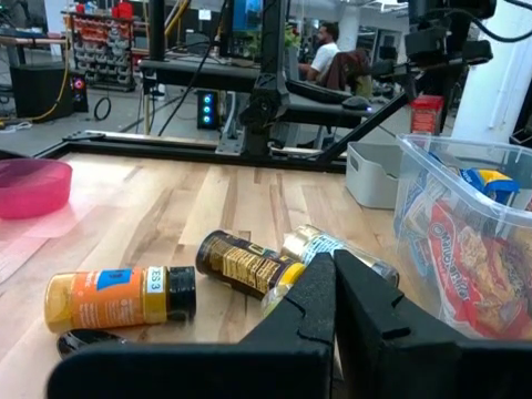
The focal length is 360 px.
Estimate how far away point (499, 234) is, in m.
0.256
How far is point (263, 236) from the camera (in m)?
0.483
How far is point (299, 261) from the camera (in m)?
0.366
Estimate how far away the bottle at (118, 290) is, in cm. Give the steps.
Physical size ~ 4.6 cm
Endpoints: (117, 269), (122, 326)
Apparent size = sqrt((122 - 117)**2 + (326 - 269)**2) = 57 px
Depth = focal length * physical size / apparent size = 360 * 4.6 / 57 = 29.1 cm
